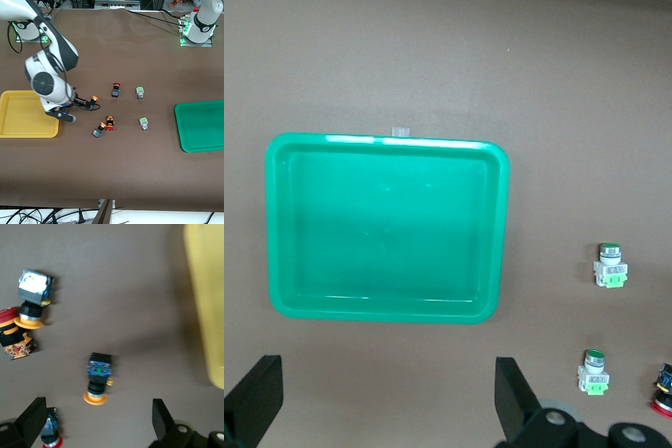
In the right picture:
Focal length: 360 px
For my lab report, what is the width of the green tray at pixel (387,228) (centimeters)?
33.2
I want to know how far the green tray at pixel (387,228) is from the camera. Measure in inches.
21.1
